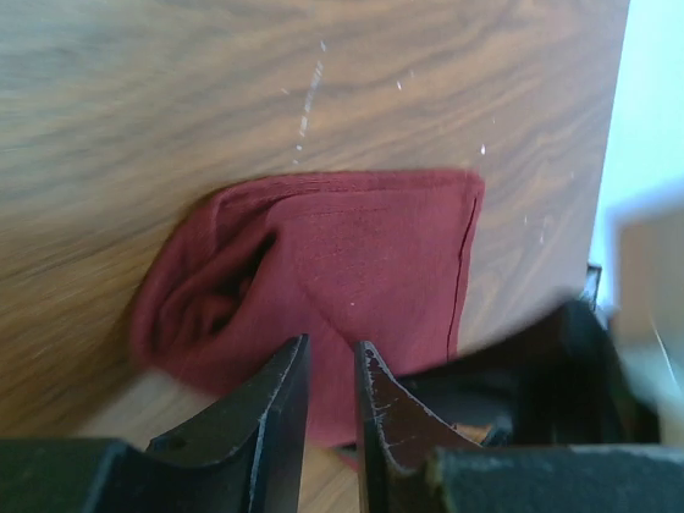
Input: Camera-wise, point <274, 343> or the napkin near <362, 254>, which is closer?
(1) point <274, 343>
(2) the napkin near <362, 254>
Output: (1)
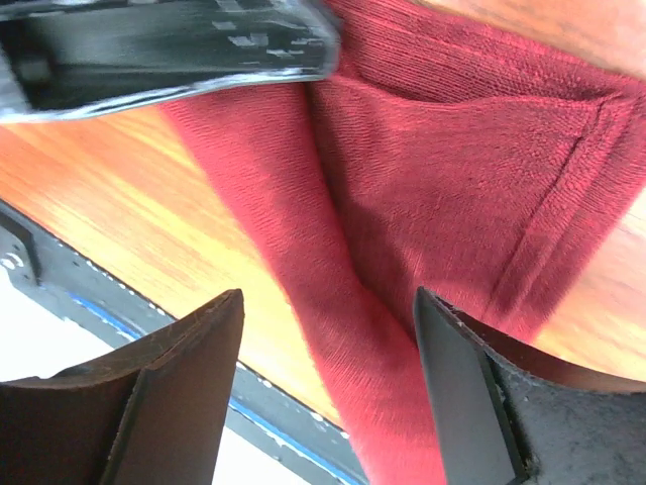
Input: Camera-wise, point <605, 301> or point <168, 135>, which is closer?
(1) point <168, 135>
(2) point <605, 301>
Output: (2)
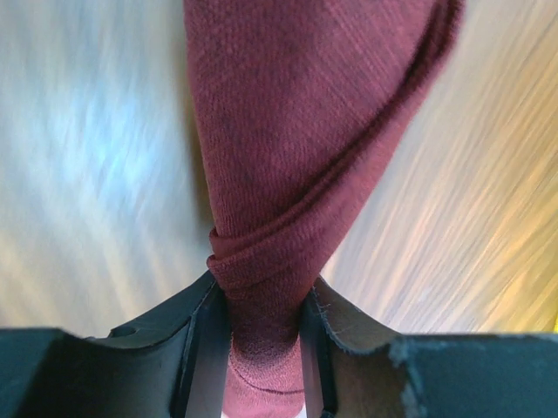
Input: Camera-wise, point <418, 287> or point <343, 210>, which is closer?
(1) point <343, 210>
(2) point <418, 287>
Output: (1)
